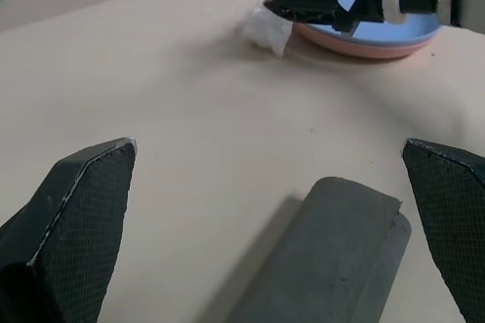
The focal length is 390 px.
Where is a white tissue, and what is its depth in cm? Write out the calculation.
Location: (268, 31)
Edges: (246, 18), (287, 40)
Apparent span = √((287 − 246)² + (40 − 18)²) = 47 px
Actual span ≈ 5.0 cm
Distance = focal length × actual span ÷ apparent span = 390 × 5.0 ÷ 47 = 41.5 cm
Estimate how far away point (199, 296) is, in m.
0.204
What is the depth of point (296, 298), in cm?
17.2
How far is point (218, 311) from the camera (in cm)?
19.8
